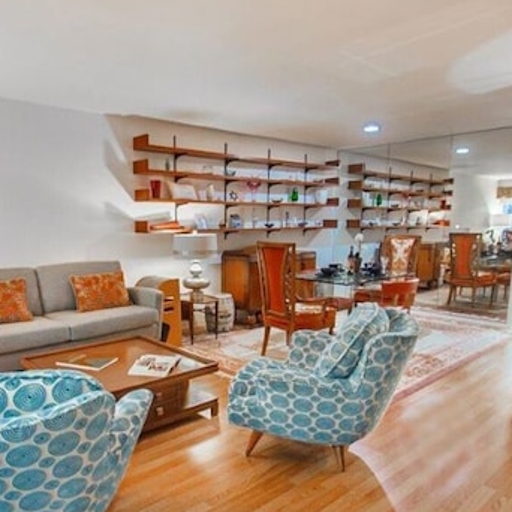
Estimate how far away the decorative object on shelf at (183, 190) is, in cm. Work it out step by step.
Edge pixels: (169, 190), (196, 192)
Actual span ≈ 30.7 cm
Span in the image = √((196 − 169)² + (192 − 190)²) = 27 px
Focal length ≈ 420 px
Depth = focal length × actual span ÷ span in the image = 420 × 30.7 ÷ 27 = 477.6 cm
